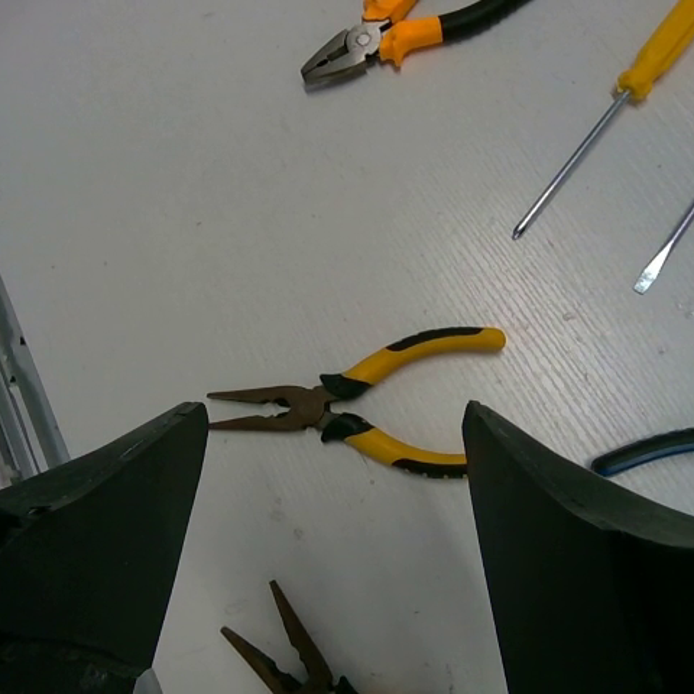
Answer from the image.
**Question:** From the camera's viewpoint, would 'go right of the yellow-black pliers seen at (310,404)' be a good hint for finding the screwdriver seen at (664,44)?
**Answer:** yes

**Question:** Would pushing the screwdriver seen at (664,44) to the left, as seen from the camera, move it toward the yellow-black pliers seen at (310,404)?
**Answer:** yes

